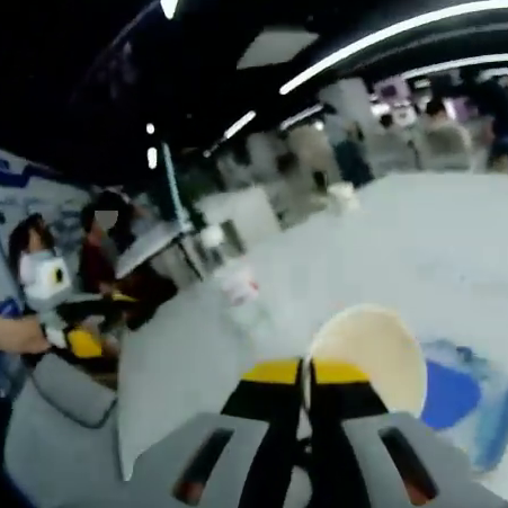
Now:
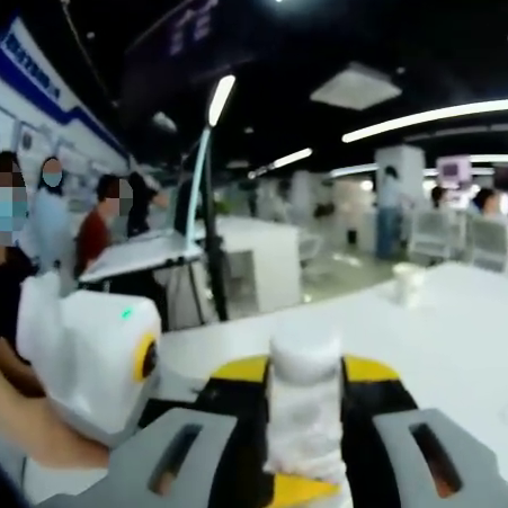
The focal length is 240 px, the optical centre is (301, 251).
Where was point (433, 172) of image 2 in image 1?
[374, 97]
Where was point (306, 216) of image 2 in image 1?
[271, 173]
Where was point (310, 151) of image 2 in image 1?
[253, 113]
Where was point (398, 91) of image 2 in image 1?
[315, 36]
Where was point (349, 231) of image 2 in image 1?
[315, 173]
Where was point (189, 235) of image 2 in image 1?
[180, 216]
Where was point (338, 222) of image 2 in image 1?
[302, 168]
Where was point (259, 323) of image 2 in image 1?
[247, 259]
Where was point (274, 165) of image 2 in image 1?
[224, 137]
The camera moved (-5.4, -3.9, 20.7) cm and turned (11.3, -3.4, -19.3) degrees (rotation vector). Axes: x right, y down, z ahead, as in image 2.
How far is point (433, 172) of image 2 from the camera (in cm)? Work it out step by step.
Same point in image 1: (374, 97)
Lens distortion: too large to triangulate
Estimated depth ≈ 494.9 cm
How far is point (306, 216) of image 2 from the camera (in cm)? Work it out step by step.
Same point in image 1: (271, 173)
Lens distortion: small
With the camera's turn undone = (271, 173) rotated by (-11.3, 3.4, 19.3) degrees = (305, 219)
Disparity in y = 219 − 216 = 3 px, too small to triangulate
Estimated depth ≈ 509.5 cm
